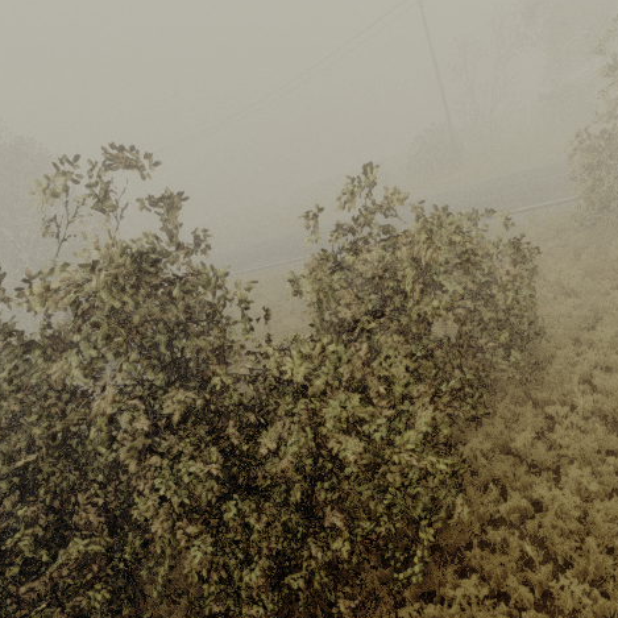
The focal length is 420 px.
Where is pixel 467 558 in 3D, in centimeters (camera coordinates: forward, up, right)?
(676, -398, 255)

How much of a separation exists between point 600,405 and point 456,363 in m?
3.35

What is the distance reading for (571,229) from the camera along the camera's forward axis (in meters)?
15.3

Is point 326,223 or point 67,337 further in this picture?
point 326,223

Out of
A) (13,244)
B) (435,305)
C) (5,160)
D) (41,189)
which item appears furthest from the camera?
(13,244)

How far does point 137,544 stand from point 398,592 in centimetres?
384

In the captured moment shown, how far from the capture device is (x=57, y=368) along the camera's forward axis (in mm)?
6259

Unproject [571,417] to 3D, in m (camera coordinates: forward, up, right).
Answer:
(7.92, -2.05, 5.00)

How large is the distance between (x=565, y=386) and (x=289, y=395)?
601 centimetres

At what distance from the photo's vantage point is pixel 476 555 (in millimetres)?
6642

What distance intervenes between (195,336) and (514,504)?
239 inches

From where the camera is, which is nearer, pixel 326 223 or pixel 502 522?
pixel 502 522

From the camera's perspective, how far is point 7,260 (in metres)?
25.7

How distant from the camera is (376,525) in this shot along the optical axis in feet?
21.2

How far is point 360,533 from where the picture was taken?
20.9 feet

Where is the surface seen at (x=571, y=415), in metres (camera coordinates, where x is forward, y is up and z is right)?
(8.42, -2.15, 5.32)

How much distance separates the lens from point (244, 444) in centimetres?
634

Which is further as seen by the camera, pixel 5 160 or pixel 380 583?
pixel 5 160

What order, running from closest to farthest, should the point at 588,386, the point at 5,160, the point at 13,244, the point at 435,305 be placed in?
the point at 435,305 < the point at 588,386 < the point at 5,160 < the point at 13,244

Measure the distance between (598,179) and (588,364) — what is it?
6.89 metres
